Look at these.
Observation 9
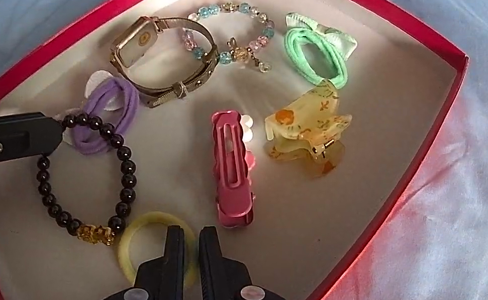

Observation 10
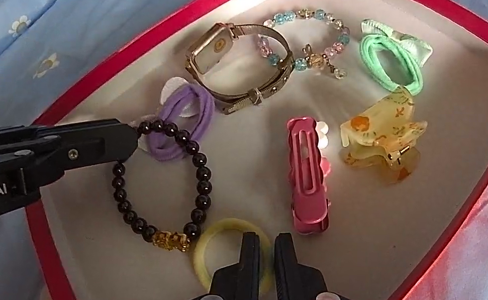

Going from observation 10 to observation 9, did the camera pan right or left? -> right
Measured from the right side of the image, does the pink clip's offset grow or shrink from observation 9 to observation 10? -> shrink
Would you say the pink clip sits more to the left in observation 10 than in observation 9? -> no
